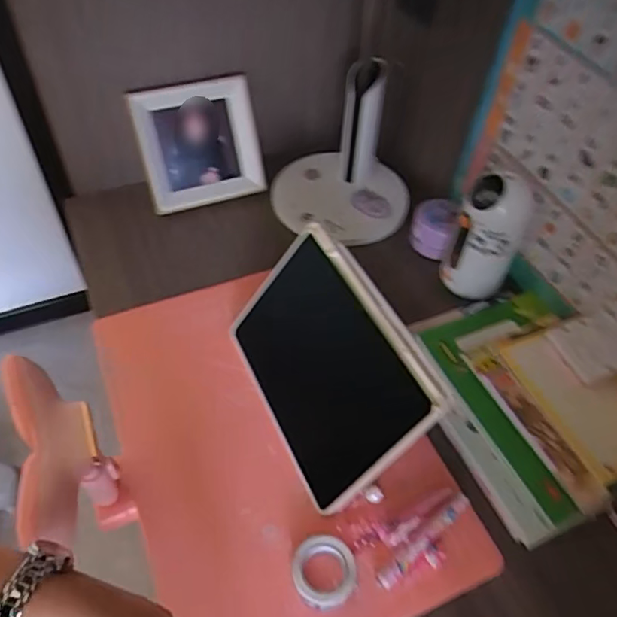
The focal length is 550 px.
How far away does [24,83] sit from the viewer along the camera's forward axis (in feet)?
2.950

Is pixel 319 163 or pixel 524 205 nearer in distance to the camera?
pixel 524 205

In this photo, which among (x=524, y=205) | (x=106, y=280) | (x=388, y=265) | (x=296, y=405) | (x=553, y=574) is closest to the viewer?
(x=553, y=574)

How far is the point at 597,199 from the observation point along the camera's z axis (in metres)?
0.573

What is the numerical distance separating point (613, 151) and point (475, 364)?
0.260 metres

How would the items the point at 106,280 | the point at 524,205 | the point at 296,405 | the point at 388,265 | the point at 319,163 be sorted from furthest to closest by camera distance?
the point at 106,280
the point at 319,163
the point at 388,265
the point at 296,405
the point at 524,205

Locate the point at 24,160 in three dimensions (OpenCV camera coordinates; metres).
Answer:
(-0.539, -0.281, 1.035)

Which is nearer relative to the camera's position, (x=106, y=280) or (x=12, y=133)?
(x=12, y=133)

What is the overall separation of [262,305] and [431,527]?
31.6 centimetres

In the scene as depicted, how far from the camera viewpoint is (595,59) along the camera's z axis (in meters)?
0.523

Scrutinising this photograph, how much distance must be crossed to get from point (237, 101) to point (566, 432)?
644 mm

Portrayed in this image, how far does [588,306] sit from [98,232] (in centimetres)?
83.8

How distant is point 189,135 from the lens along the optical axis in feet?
2.777

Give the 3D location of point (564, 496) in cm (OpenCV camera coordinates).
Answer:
(26.3, 19.4, 56.1)

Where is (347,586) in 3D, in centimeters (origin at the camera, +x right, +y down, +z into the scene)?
(3.5, 25.3, 49.7)

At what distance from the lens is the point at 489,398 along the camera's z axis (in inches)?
24.06

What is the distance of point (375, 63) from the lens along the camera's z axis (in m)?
0.740

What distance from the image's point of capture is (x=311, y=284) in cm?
65.1

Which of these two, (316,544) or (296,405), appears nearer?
(316,544)

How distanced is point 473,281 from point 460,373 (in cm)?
14.7

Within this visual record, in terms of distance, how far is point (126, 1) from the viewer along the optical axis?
79.8 centimetres

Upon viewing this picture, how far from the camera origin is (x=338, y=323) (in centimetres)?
67.3

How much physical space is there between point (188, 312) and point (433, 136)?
0.452 meters
